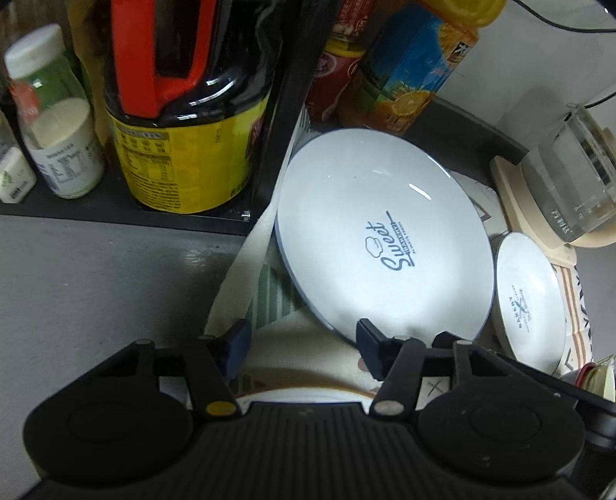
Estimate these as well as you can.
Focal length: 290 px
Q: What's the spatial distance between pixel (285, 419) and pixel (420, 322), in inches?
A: 7.5
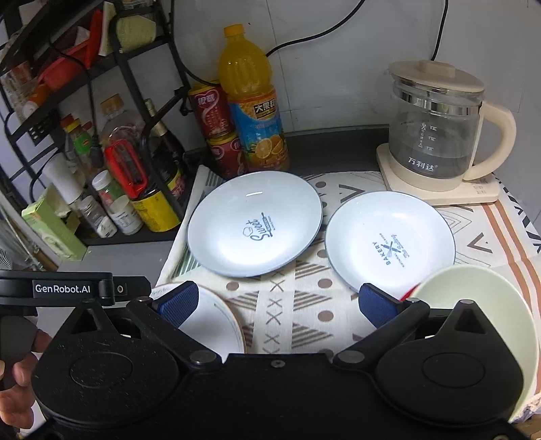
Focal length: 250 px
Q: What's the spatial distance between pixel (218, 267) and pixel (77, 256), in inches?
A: 14.9
